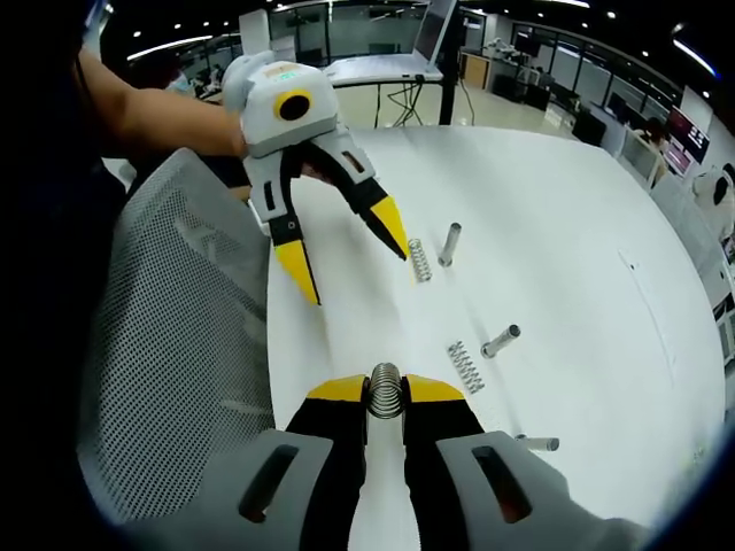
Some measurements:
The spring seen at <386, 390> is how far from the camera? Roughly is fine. 4 in
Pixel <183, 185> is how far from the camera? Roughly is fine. 7 in
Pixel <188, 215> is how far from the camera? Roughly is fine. 8 in
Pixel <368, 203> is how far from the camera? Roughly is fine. 7 in
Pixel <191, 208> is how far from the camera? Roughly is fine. 8 in
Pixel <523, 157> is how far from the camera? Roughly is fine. 17 in
